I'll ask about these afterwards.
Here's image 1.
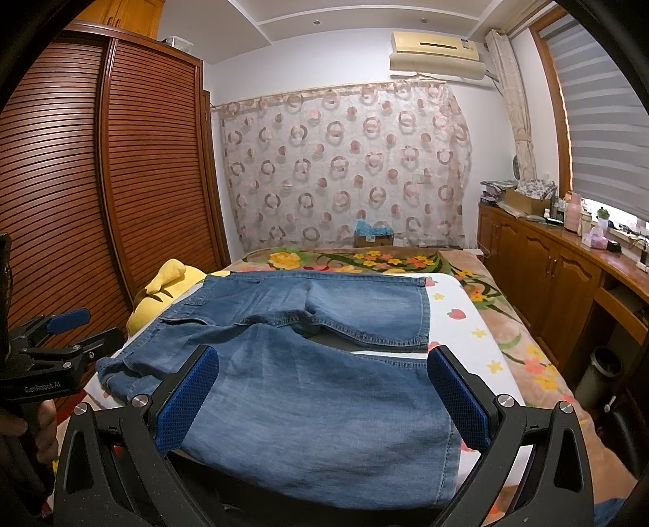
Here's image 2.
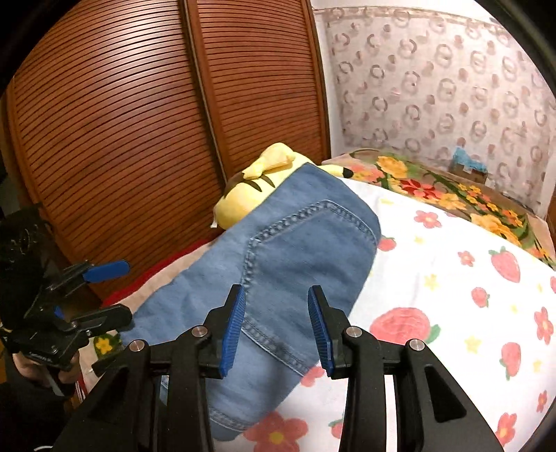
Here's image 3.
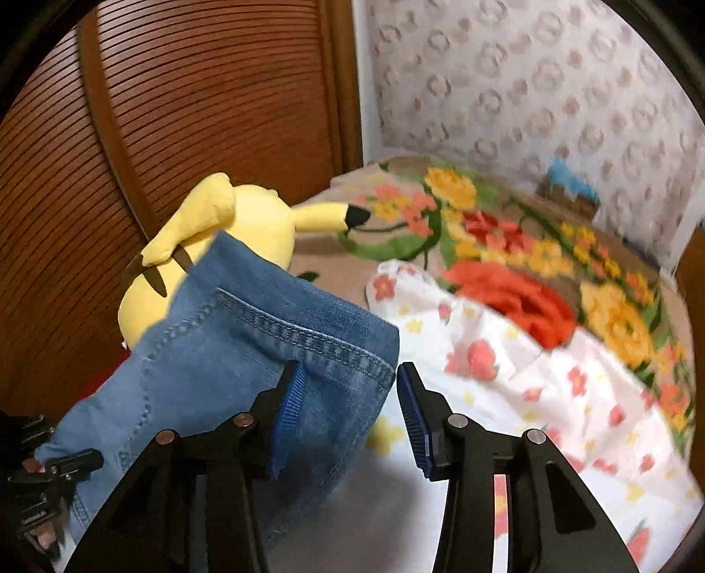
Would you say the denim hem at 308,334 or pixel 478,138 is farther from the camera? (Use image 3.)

Pixel 478,138

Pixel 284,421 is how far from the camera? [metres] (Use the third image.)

Roughly 0.08 metres

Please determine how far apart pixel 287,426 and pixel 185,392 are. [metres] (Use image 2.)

Roughly 0.18 metres

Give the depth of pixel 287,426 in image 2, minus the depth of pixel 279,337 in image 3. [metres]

0.03 metres

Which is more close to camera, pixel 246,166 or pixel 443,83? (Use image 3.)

Pixel 246,166

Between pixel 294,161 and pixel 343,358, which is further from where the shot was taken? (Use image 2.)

Pixel 294,161

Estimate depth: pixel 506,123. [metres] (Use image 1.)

Roughly 1.44 metres

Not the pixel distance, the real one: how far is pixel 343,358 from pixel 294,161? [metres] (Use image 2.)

Roughly 0.68 metres

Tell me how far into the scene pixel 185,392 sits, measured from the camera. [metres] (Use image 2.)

Roughly 0.05 metres

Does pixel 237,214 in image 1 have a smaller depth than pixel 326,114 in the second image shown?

No

